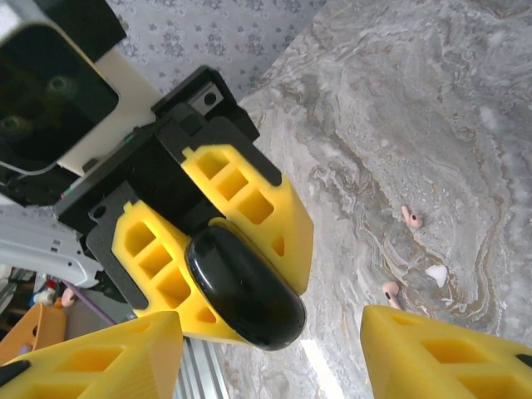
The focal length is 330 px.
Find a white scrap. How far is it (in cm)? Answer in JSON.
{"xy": [436, 273], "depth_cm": 31.7}
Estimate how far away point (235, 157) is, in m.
0.122
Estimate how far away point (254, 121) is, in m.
0.630
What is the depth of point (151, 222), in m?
0.119
